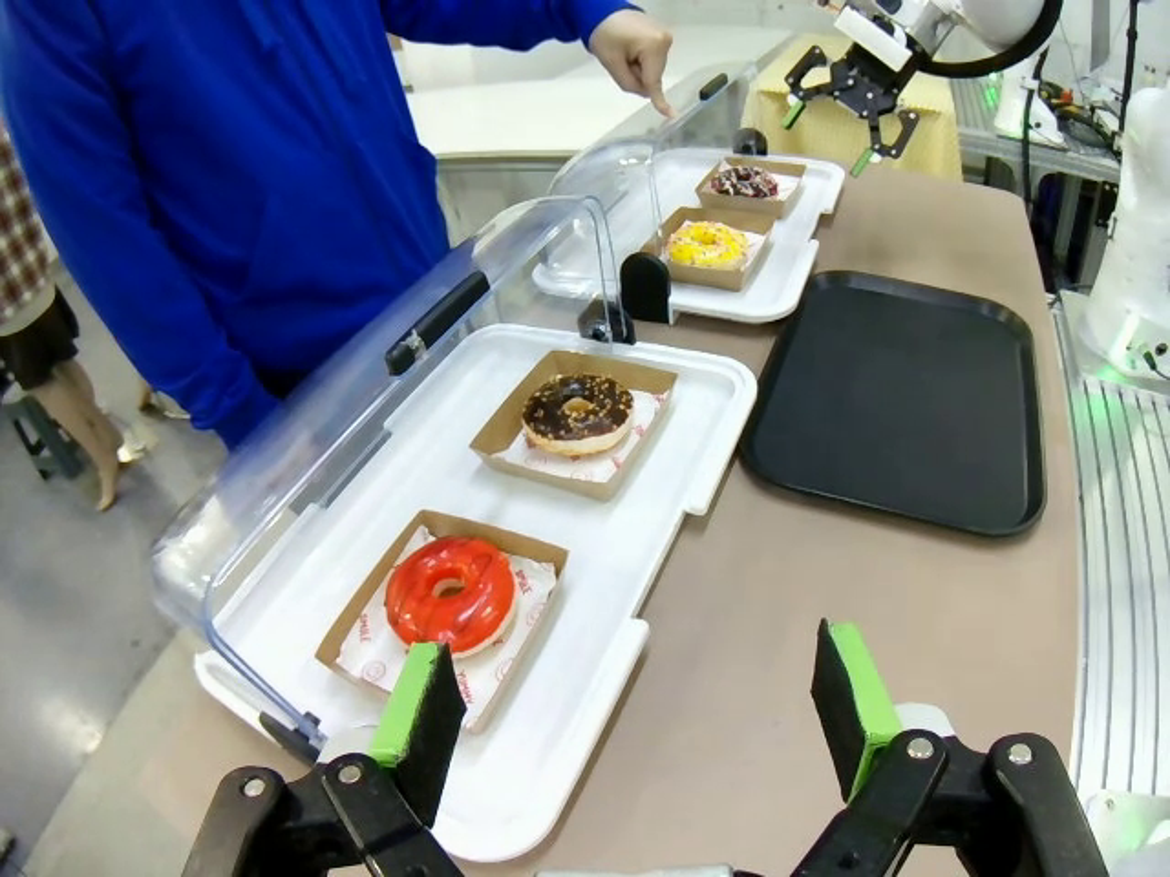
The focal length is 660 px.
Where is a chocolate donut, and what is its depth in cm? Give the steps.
Location: (574, 415)
Opposite edges: (523, 414), (631, 414)
Span in pixels = 631 - 523 = 108 px
Actual span ≈ 9.1 cm
Depth = focal length * actual span / span in pixels = 660 * 9.1 / 108 = 55.6 cm
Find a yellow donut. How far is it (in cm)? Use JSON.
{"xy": [704, 245], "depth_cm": 73.5}
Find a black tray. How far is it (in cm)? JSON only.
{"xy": [900, 406], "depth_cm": 55.4}
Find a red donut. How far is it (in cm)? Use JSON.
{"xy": [452, 592], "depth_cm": 44.1}
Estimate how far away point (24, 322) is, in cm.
158.3
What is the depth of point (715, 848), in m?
0.324
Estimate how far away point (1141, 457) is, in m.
0.590
